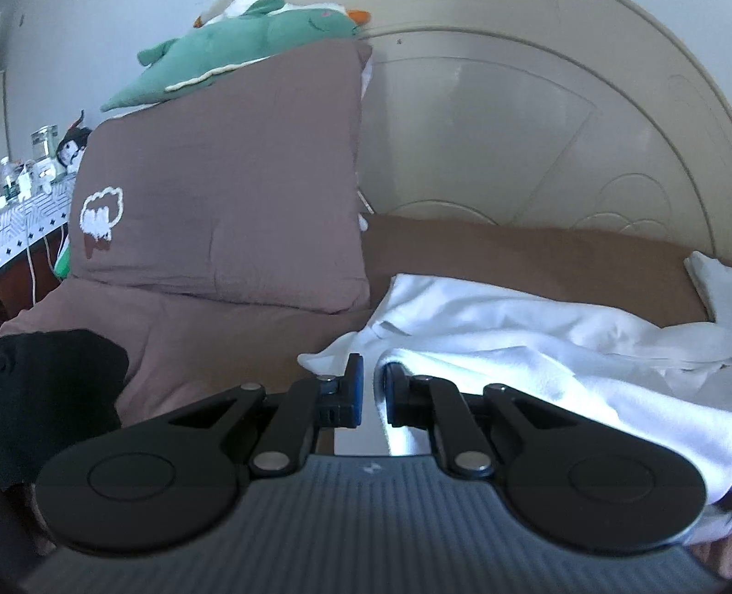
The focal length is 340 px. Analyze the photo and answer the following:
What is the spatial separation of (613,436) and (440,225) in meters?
0.556

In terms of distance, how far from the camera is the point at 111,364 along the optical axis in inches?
12.18

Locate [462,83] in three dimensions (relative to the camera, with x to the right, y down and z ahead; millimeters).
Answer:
(162, -363, 486)

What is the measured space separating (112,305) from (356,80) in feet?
1.519

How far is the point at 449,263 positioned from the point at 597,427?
438 millimetres

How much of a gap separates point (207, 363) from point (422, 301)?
0.238 meters

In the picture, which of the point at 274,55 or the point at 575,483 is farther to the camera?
the point at 274,55

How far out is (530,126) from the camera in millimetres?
494

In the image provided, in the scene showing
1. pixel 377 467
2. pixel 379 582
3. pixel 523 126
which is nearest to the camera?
pixel 379 582

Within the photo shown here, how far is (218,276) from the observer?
411 millimetres

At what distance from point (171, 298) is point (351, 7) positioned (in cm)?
56.2

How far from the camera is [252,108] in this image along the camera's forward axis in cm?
38.1

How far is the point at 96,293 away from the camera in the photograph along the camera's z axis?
0.424 m

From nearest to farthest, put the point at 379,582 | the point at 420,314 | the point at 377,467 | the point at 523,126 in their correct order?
1. the point at 379,582
2. the point at 377,467
3. the point at 420,314
4. the point at 523,126

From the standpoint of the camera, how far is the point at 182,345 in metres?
0.350

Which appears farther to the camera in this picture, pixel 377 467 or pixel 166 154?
pixel 166 154

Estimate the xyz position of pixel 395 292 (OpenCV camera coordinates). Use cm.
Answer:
(3.2, -0.5, 38.1)

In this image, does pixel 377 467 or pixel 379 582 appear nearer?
pixel 379 582

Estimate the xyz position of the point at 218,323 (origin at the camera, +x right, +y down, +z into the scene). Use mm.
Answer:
(-175, 31, 381)

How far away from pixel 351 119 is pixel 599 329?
375mm

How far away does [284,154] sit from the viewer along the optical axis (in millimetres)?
388

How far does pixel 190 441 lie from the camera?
64 millimetres

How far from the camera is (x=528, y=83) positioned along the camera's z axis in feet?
1.485
